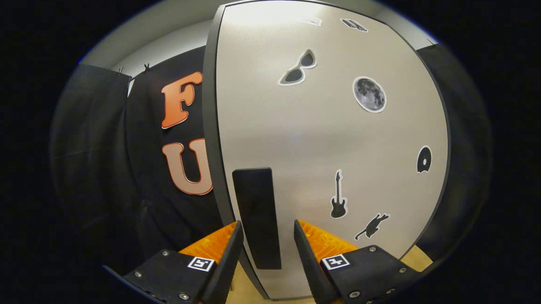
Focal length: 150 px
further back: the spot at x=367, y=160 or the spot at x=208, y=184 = the spot at x=208, y=184
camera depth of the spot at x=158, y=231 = 59.8 centimeters
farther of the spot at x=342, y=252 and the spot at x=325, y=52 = the spot at x=325, y=52
